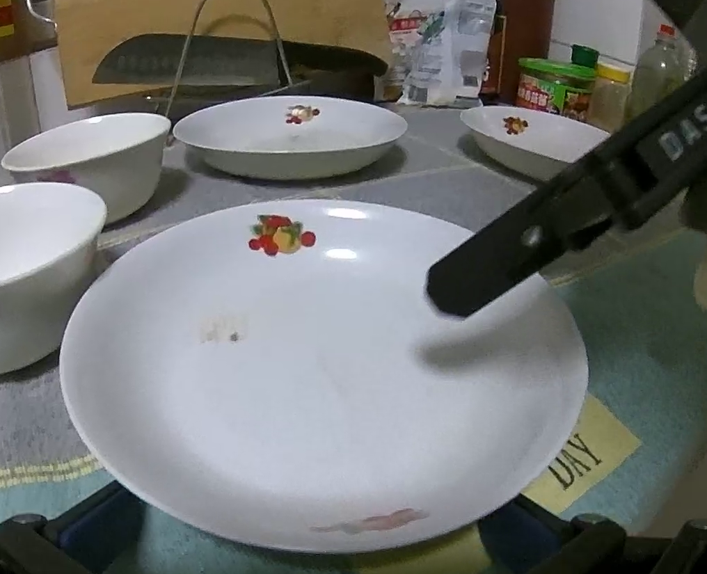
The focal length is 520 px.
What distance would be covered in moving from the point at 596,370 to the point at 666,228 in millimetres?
230

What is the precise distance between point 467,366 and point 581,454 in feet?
0.182

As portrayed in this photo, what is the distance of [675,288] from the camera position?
0.920 ft

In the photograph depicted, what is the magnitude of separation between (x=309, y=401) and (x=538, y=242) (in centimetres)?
9.5

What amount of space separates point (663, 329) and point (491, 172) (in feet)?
0.691

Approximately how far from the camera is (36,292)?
155mm

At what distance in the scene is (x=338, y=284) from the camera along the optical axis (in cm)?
23.7

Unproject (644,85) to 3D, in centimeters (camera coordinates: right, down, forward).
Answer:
(39.3, -28.5, 58.5)

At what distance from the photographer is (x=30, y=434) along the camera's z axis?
153 mm

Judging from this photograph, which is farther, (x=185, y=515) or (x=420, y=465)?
(x=420, y=465)

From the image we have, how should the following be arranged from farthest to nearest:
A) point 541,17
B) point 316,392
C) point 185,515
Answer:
point 541,17, point 316,392, point 185,515

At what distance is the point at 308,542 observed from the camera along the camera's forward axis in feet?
0.341

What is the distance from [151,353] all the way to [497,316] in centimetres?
13.7

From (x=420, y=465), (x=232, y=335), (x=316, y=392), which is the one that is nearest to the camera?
(x=420, y=465)

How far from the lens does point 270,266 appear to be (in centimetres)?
23.9

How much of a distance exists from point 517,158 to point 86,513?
373 millimetres

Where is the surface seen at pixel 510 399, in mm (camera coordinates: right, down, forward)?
(55, 38, 171)

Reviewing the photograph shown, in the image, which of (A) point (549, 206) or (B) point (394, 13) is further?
(B) point (394, 13)

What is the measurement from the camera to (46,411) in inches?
6.42

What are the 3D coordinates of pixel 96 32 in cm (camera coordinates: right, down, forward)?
(-21.8, -23.5, 38.0)

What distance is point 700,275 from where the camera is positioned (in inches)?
6.47

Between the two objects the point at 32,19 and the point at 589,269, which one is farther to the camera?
the point at 32,19

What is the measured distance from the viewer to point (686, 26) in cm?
16.7
